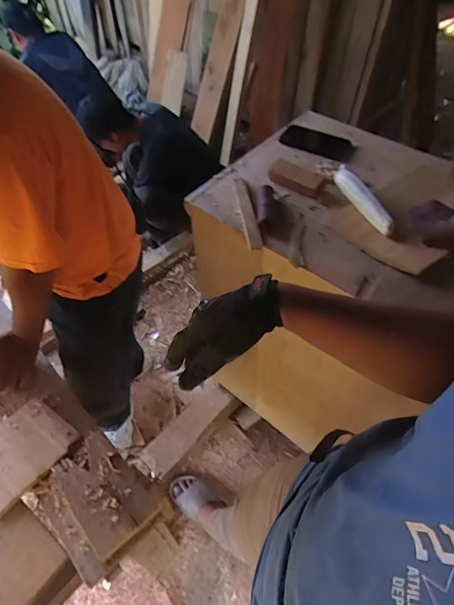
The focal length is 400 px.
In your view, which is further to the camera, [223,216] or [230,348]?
[223,216]

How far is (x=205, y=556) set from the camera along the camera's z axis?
4.246 feet

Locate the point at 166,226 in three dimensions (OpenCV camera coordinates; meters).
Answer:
(-0.291, -0.366, 1.926)

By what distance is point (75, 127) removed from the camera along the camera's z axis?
672mm

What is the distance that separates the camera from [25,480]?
0.73 meters

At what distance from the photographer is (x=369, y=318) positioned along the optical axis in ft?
1.44

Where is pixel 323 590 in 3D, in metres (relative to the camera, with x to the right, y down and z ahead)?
(0.076, 0.227, 0.315)

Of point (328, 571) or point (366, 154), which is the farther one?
point (366, 154)

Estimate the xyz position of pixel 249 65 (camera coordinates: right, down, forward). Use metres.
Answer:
(0.134, -1.421, 2.388)

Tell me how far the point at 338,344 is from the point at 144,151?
1.64 meters

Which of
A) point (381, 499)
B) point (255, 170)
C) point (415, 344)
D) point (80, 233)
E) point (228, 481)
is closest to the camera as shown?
point (381, 499)

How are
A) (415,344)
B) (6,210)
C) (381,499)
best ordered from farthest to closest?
(6,210), (415,344), (381,499)

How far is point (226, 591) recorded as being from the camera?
1.25 metres

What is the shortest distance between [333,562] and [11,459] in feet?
2.20

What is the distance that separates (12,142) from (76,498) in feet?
1.96

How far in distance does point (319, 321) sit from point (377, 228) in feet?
1.21

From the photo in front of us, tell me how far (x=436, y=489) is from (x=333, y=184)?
0.71 m

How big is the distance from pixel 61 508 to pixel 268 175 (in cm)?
77.5

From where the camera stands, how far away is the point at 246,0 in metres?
2.17

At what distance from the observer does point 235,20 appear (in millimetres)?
2224

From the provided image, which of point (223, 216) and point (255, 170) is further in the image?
point (255, 170)

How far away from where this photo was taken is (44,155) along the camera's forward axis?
23.43 inches

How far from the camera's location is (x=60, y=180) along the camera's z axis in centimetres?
67.1
